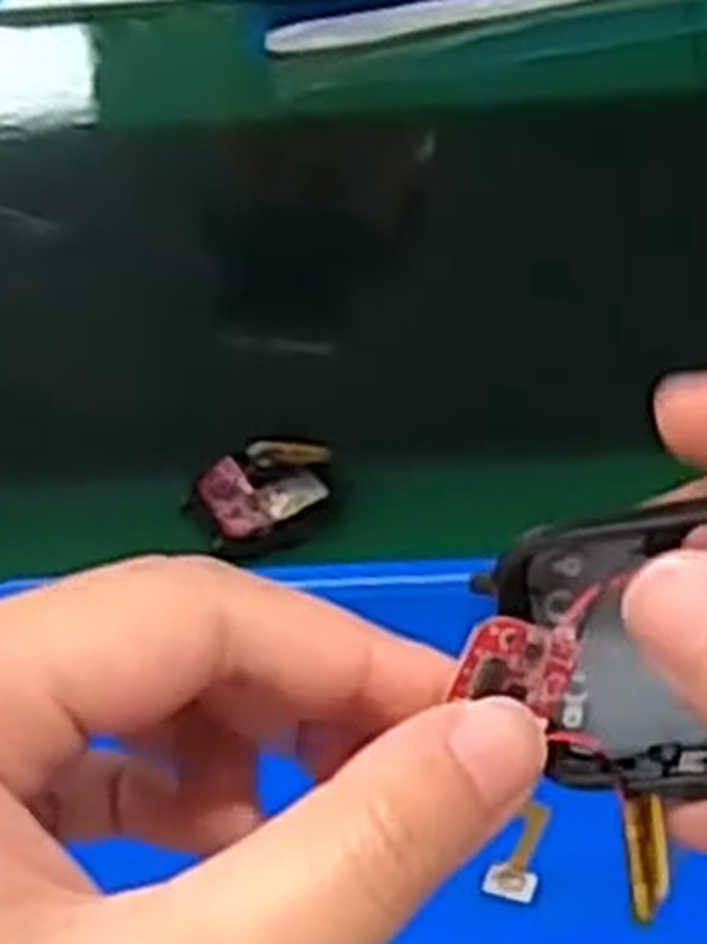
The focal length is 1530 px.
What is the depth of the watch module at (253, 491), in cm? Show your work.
Opposite edges: (198, 519), (332, 455)
Real span ~ 4.5 cm
Span in pixels = sqrt((332 - 198)**2 + (519 - 455)**2) = 148 px
Distance from the camera = focal length * real span / span in pixels = 1530 * 4.5 / 148 = 46.5 cm
